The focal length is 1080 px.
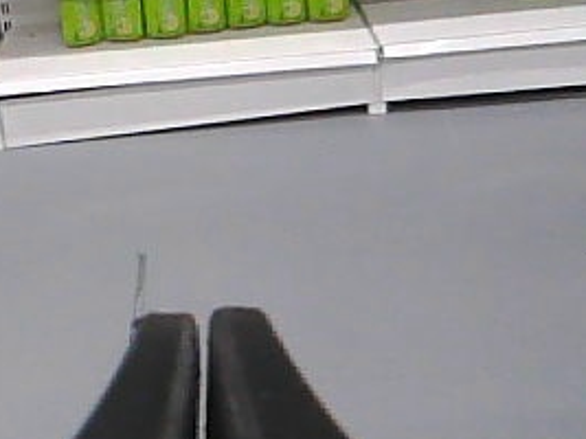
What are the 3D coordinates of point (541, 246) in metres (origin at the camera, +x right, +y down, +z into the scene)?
(0.432, 0.046, 1.978)

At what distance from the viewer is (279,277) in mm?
1927

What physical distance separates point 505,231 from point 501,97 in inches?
23.85

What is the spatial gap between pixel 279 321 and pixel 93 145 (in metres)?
0.828

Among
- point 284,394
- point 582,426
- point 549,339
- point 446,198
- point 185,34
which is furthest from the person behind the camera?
point 185,34

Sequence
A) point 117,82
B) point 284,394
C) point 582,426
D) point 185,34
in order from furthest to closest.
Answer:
1. point 185,34
2. point 117,82
3. point 582,426
4. point 284,394

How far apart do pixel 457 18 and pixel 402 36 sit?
0.535 feet

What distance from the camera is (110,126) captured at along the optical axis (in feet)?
8.037

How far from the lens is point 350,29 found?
2555 millimetres

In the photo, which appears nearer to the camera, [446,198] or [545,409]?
[545,409]

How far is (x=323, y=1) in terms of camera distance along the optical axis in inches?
101.05

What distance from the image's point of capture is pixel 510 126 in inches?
95.16

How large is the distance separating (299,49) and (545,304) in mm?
909

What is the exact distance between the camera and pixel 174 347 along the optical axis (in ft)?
0.354

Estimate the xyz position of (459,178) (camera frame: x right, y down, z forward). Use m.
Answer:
(0.330, -0.083, 2.218)

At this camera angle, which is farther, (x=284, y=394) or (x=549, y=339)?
(x=549, y=339)

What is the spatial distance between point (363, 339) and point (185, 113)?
0.890 meters

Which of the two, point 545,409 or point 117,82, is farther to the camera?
point 117,82

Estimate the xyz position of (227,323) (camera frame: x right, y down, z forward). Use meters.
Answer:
(-0.007, 0.011, 0.118)

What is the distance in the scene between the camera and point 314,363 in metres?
1.715

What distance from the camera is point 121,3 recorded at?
249.1cm

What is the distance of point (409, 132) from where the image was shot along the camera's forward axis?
7.901 ft

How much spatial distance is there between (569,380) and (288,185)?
2.492ft
